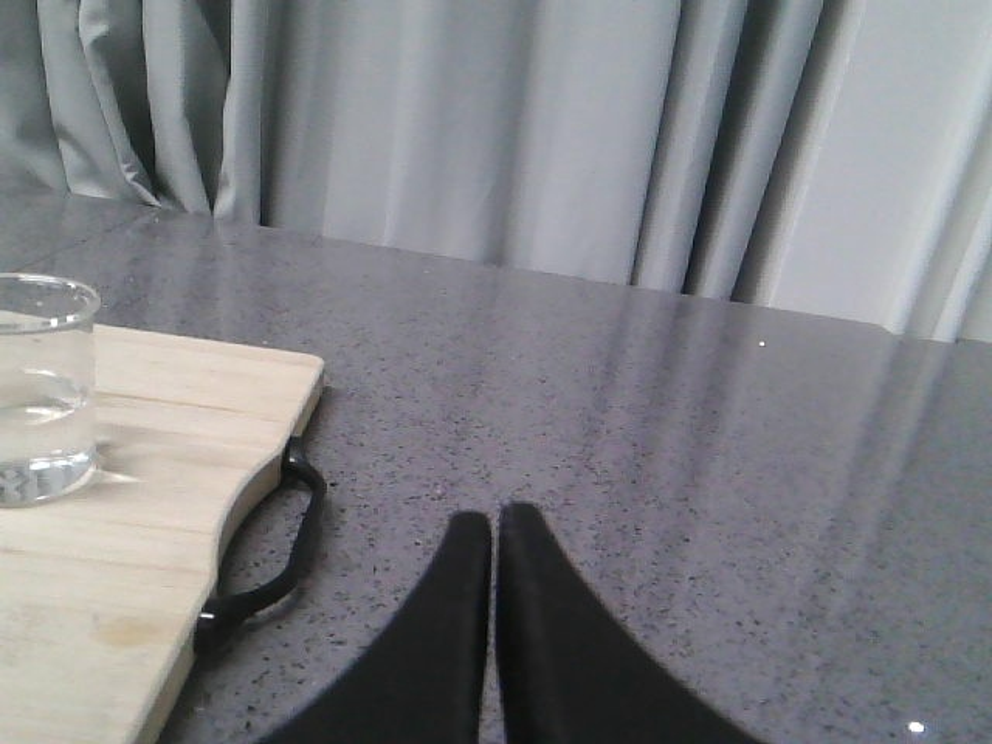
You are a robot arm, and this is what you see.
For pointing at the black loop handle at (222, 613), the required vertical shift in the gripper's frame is down.
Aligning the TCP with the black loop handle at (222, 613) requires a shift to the left.
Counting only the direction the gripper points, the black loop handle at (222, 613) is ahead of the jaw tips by 7.6 cm.
